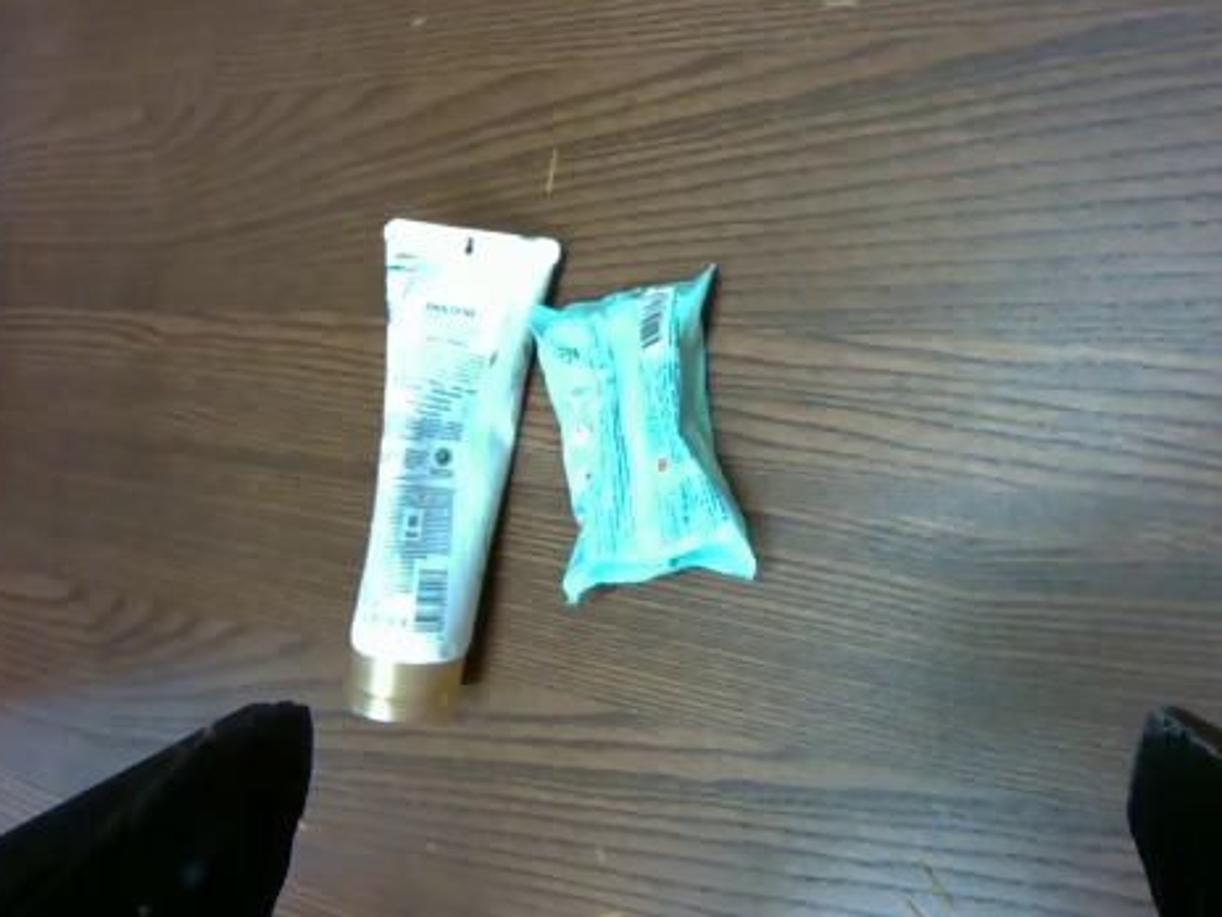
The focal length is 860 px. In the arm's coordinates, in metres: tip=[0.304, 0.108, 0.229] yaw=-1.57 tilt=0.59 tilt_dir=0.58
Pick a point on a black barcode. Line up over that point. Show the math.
Black barcode: pixel (654, 299)
Where the gripper would land: (937, 570)
Gap right in the image ~ -0.110 m
Gap up in the image ~ 0.107 m
Image right, in the arm's axes = (cos(yaw), sin(yaw)) = (cos(-1.57), sin(-1.57)) = (0.001, -1.000)
Image up, in the arm's axes = (-sin(yaw), cos(yaw)) = (1.000, 0.001)
Move = gap right * image right + gap up * image up = -0.110 * (0.001, -1.000) + 0.107 * (1.000, 0.001) = (0.107, 0.110) m
Goal = tip + move = (0.304, 0.108) + (0.107, 0.110) = (0.411, 0.218) m
Length of the move = sqrt(0.107**2 + 0.110**2) = 0.153 m
Lined up to begin with (within 0.02 m)? 0.153 >= 0.02, so no
